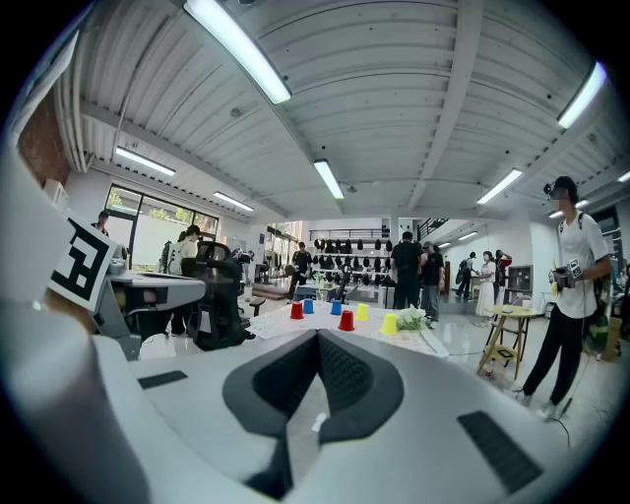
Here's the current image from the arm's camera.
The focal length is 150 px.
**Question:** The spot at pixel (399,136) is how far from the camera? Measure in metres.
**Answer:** 1.599 m

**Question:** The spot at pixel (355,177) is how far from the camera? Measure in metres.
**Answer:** 2.776 m

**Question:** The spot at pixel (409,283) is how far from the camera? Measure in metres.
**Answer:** 2.215 m

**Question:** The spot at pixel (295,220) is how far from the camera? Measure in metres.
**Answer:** 4.731 m

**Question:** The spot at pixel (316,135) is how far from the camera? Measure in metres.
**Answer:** 1.786 m

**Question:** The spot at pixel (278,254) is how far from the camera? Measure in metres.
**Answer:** 4.930 m

